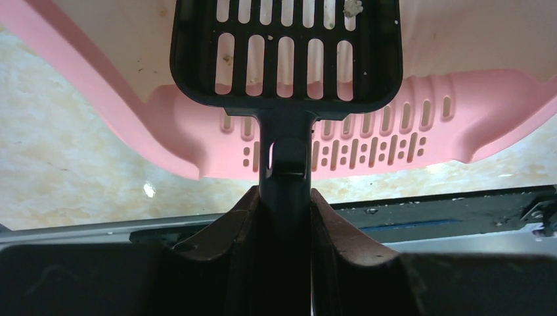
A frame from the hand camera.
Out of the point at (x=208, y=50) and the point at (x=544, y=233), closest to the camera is the point at (x=208, y=50).
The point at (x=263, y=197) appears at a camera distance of 118mm.
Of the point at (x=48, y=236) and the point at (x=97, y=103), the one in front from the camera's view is the point at (x=97, y=103).
